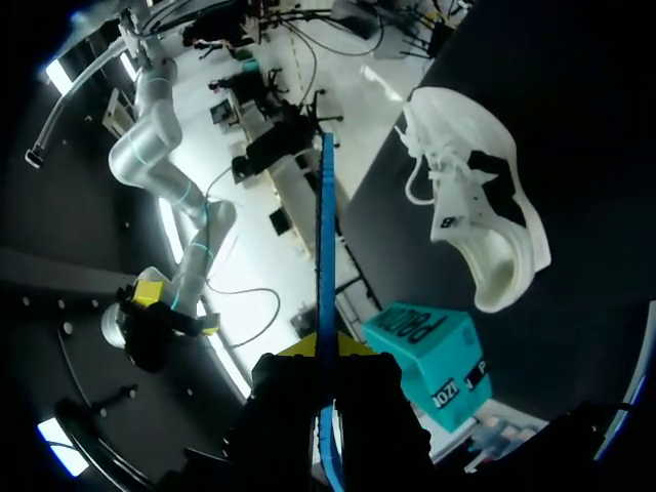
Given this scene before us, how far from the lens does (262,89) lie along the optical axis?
283.6 centimetres

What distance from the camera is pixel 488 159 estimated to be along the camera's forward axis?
0.168 m

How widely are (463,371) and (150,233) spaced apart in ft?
12.538

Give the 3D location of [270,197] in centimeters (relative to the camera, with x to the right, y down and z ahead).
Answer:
(-90.1, -83.5, 318.2)

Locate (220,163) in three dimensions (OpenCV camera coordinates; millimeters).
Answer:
(-1859, -1521, 3189)

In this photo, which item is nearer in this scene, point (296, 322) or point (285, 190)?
point (296, 322)

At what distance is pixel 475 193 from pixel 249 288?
311.6 centimetres

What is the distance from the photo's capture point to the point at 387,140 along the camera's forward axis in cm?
38.1

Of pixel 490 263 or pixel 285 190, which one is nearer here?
pixel 490 263

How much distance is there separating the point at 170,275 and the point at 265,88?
11.042ft

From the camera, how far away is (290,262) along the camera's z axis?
307.2cm

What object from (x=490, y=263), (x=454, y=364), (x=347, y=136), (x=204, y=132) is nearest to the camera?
(x=490, y=263)

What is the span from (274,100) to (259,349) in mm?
4002

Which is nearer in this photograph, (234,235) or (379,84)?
(379,84)

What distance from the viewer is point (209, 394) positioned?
2.319 metres

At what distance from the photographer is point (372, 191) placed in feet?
1.779

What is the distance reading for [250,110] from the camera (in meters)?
3.086

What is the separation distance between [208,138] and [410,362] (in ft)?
14.487

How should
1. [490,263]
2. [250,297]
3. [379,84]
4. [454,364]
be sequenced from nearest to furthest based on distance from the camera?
1. [490,263]
2. [454,364]
3. [379,84]
4. [250,297]

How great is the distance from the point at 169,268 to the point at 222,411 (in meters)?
2.301

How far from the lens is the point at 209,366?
2.432m

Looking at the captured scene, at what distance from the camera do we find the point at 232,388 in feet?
7.586

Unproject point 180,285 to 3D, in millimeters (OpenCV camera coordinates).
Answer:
(-361, 83, 436)
